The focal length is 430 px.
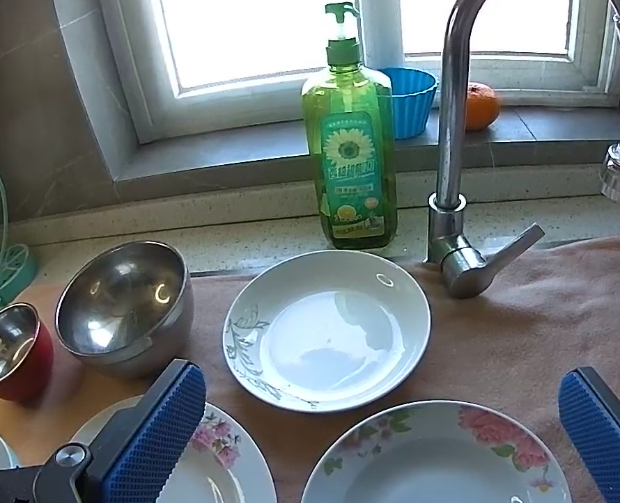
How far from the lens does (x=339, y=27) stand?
371mm

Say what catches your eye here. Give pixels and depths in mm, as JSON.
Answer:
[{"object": "green soap bottle", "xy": [353, 160], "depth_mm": 429}, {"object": "tap", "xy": [461, 83], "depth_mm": 306}]

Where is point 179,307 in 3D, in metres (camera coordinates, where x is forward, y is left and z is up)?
(0.353, 0.112, -0.047)

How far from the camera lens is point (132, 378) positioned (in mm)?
365

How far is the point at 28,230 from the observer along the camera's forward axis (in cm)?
63.4

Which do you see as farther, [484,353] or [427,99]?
[427,99]

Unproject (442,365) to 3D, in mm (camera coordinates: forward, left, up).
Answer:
(341, -109, -97)

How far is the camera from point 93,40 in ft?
1.642

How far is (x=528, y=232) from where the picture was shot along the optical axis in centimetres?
33.9

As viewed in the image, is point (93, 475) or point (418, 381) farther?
point (418, 381)

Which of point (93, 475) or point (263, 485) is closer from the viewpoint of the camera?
point (93, 475)

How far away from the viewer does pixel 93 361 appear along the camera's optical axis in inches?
12.77

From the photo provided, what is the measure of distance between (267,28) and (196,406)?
1.934ft

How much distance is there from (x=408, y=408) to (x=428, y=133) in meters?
0.381

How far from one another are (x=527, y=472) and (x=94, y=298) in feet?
1.361

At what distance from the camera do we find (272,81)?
60.0cm

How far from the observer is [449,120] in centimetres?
33.0

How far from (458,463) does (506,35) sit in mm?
624
